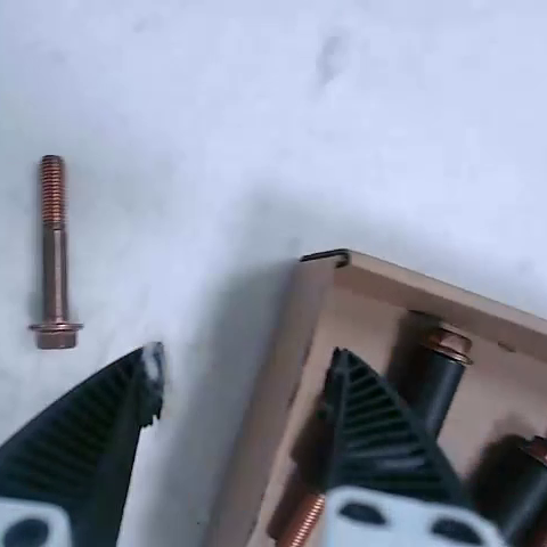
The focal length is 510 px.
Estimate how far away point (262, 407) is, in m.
0.190
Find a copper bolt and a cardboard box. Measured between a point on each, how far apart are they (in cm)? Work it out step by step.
Copper bolt: pixel (55, 331), depth ~ 19.3 cm
Cardboard box: pixel (351, 301), depth ~ 20.6 cm
Difference across the image ~ 11.6 cm
Depth difference = 20.6 - 19.3 = 1.3 cm
Distance = sqrt(difference across the image**2 + depth difference**2) = sqrt(11.6**2 + 1.3**2) = 11.7 cm
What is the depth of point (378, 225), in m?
0.217
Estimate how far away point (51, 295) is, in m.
0.195
